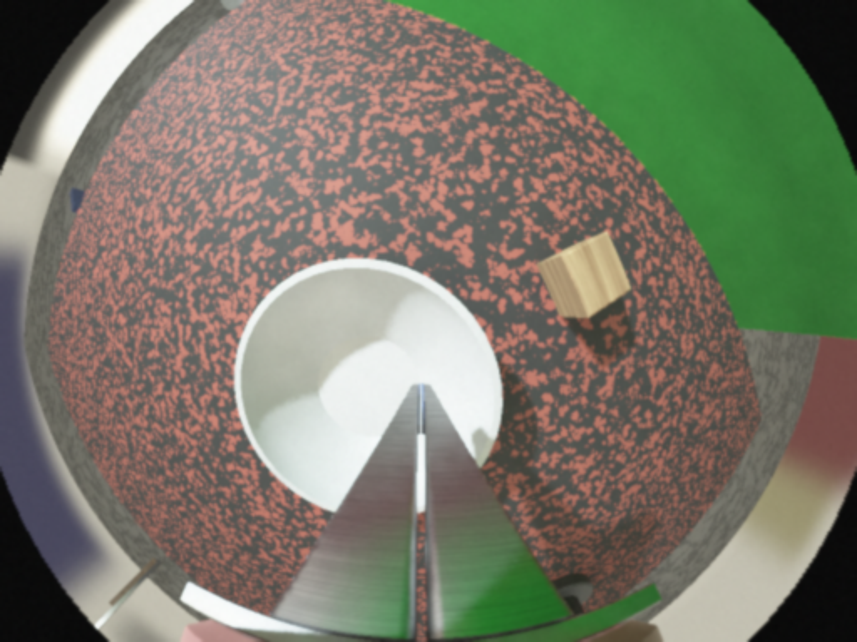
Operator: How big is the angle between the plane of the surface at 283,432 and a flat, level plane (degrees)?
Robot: 44 degrees.
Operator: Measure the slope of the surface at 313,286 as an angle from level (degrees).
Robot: 54 degrees.
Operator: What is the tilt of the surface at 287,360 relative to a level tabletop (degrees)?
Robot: 40 degrees.
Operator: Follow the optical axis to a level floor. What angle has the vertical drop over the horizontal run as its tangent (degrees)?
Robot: 87 degrees.
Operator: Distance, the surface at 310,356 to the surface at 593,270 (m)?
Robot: 0.19 metres.
